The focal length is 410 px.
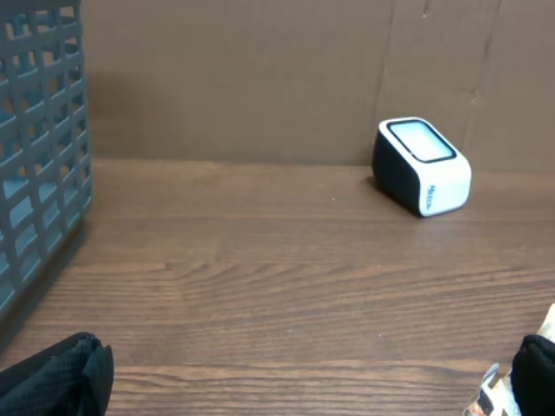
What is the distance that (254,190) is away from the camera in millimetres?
548

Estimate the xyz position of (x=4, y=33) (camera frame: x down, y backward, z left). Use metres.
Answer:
(-0.106, -0.254, 0.165)

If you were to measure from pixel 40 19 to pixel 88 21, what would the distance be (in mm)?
270

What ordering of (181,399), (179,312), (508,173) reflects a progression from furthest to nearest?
(508,173) > (179,312) > (181,399)

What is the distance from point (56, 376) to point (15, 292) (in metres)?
0.26

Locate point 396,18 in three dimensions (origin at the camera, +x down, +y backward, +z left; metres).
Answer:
(-0.254, -0.535, -0.160)

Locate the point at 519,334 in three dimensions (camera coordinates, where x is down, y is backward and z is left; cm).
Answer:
(10.7, -33.1, -20.6)

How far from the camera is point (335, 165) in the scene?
633mm

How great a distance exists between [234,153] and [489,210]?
372 mm

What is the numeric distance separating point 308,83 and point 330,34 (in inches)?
2.78

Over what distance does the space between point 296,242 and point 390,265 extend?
0.333 feet

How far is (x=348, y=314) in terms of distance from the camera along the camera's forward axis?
34.7 cm

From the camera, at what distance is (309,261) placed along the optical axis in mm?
413

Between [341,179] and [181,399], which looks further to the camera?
[341,179]

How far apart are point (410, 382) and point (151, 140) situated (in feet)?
1.61

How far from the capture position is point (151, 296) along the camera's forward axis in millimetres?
359

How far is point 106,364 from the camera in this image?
9.6 cm

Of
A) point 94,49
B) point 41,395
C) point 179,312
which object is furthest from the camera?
point 94,49

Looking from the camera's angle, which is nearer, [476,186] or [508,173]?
[476,186]

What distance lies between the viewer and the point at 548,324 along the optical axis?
30.3 cm

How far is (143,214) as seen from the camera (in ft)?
1.58

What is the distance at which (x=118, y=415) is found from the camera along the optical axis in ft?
0.86
